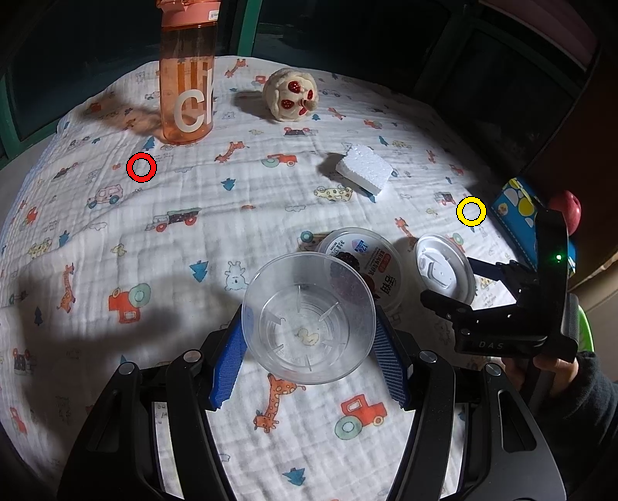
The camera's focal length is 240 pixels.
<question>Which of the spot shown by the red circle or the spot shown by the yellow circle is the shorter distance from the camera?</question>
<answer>spot shown by the red circle</answer>
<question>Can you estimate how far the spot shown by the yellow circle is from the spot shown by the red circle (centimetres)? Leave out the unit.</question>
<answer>49.8</answer>
